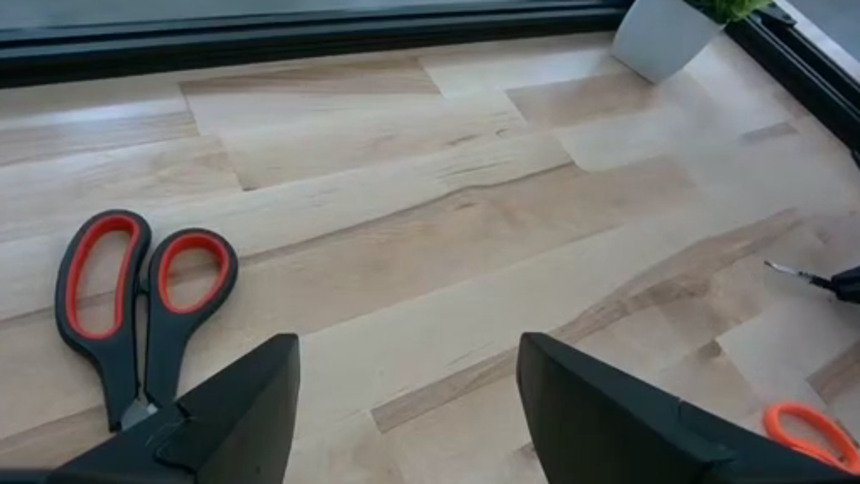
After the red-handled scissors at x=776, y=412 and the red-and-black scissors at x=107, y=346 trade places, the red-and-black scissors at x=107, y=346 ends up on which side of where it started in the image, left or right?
right
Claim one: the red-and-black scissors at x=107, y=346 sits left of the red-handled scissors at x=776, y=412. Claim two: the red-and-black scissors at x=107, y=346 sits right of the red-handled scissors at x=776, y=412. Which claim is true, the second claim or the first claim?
the first claim
